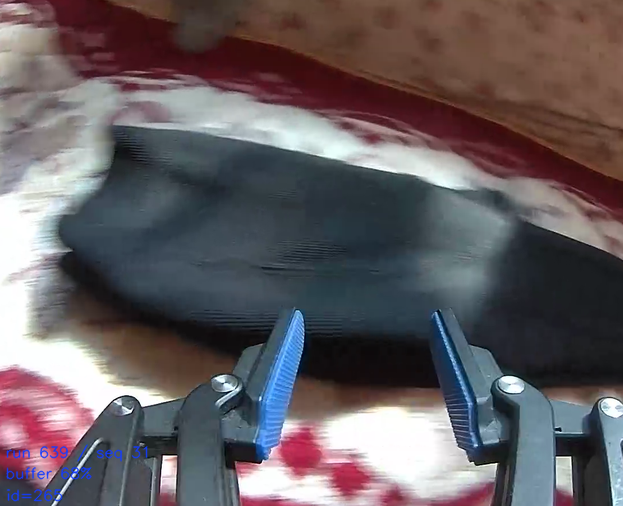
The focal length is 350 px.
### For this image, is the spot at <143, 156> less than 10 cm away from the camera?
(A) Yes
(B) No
(B)

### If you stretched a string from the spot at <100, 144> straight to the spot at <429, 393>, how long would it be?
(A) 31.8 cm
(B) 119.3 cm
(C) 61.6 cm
(A)

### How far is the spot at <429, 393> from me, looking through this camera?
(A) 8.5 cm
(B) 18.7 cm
(B)

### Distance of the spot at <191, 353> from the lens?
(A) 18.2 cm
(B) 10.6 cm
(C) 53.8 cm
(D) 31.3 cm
(A)

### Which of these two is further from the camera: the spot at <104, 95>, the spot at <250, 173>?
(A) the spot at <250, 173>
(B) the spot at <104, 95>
(B)

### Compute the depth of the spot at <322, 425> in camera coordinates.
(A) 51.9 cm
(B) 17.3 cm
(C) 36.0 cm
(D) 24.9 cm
(B)

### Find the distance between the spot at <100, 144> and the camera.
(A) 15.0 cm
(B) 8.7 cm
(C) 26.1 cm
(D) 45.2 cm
(C)

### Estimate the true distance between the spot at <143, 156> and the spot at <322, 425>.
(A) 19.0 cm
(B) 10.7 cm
(A)

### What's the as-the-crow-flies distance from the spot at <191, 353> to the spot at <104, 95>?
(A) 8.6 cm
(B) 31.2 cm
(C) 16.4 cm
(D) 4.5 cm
(B)

